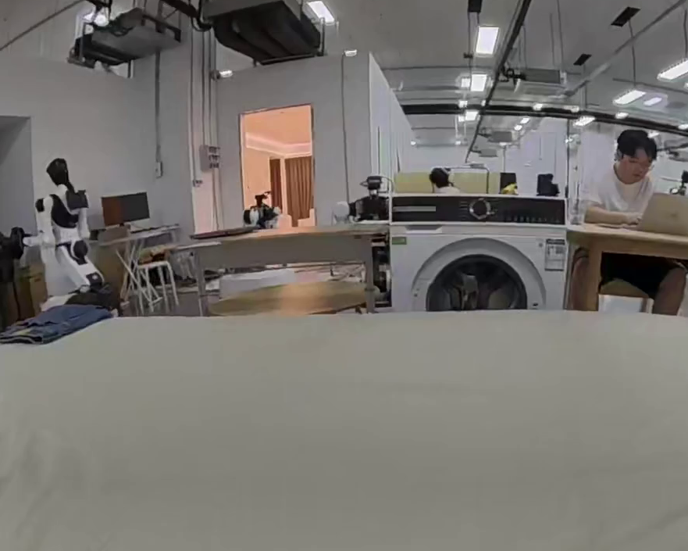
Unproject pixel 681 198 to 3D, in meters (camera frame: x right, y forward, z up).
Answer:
(1.317, 1.441, 0.390)

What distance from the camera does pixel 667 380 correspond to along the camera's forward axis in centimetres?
52.1

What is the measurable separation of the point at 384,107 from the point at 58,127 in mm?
4843

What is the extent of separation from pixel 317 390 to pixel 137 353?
17.75 inches

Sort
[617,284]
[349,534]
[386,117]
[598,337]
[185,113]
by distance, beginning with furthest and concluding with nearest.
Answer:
1. [386,117]
2. [185,113]
3. [617,284]
4. [598,337]
5. [349,534]

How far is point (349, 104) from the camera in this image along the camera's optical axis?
246.48 inches

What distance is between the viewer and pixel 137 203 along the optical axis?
5.507m

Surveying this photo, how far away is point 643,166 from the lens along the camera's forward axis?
1842 mm

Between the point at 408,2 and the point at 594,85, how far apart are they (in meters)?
3.835

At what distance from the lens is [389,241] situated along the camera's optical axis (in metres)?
1.483

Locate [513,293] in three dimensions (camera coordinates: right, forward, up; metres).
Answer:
(0.572, 1.438, -0.047)

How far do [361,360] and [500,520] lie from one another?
415 millimetres

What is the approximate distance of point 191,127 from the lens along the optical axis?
6.024m

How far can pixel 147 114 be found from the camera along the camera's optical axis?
5.974 m

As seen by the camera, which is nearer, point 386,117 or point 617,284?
point 617,284

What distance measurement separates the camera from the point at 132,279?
14.678ft

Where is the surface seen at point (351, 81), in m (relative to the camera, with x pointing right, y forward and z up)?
(0.039, 6.208, 2.837)

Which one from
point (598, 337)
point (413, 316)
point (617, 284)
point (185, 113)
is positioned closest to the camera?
point (598, 337)

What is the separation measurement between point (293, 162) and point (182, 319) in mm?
6195

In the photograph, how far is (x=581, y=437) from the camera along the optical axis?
0.397 meters

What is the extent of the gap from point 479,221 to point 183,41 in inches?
242.13

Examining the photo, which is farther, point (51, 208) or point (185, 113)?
point (185, 113)

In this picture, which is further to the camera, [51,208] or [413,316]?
[51,208]
